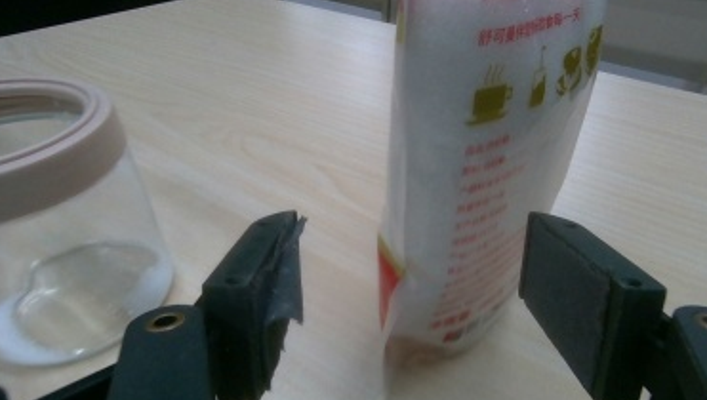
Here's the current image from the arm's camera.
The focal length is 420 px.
Prompt: Locate the red-and-white pouch with one point.
Response: column 488, row 155

